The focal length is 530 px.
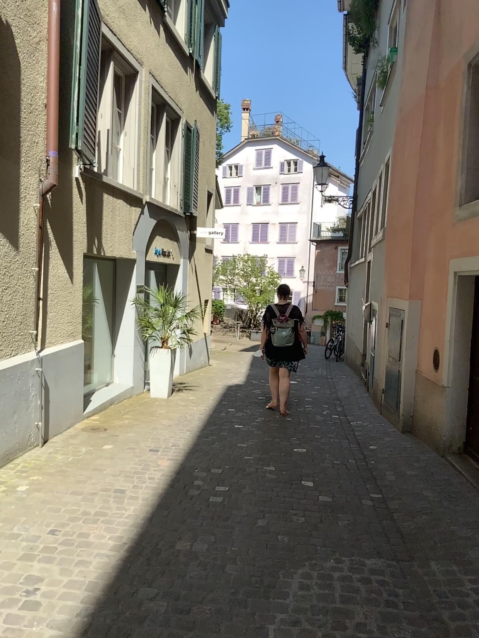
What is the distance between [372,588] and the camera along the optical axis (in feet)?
8.58

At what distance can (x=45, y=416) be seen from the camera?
479 centimetres

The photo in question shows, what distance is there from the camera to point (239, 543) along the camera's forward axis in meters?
3.05

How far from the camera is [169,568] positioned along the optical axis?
270cm

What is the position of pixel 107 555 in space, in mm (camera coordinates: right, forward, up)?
(-703, 2812, -1261)

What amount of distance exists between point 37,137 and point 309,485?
144 inches

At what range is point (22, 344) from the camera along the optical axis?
14.5 ft

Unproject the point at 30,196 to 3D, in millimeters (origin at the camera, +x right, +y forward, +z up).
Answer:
(-1757, 4445, 1004)

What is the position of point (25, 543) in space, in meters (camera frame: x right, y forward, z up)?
(-1.16, 2.87, -1.22)

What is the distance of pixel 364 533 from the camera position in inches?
129

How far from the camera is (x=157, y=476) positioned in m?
4.12

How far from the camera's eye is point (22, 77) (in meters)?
4.22

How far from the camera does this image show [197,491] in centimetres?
386

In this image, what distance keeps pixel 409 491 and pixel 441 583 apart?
55.1 inches

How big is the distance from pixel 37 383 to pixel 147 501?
5.33 ft
